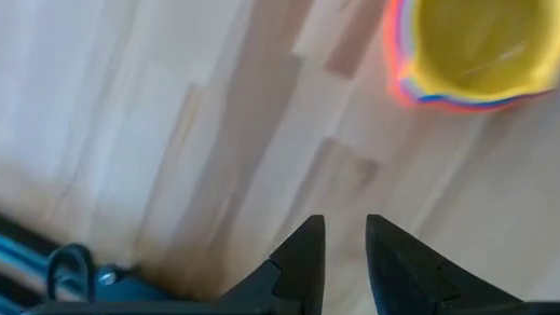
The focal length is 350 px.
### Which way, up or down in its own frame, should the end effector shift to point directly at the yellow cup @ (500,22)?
up

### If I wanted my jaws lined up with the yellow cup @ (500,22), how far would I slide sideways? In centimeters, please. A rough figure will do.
right: 9 cm

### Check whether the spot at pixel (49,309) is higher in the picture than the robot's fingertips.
no

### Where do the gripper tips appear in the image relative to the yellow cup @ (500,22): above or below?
below

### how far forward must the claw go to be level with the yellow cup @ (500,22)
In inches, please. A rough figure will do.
4 in

